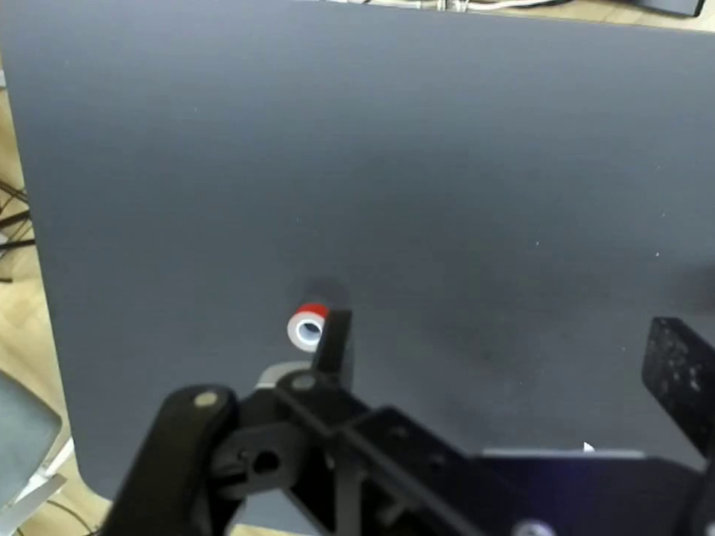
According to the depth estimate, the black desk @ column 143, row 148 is 608 millimetres from the camera.
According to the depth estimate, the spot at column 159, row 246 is 650 millimetres from the camera.
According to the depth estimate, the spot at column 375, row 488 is 93 millimetres from the camera.
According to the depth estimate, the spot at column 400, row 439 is 90 millimetres from the camera.
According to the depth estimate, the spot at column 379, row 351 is 647 millimetres from the camera.
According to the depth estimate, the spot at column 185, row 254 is 647 millimetres from the camera.
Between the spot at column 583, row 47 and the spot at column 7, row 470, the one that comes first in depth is the spot at column 583, row 47.
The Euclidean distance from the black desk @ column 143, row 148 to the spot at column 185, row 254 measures 124 millimetres.
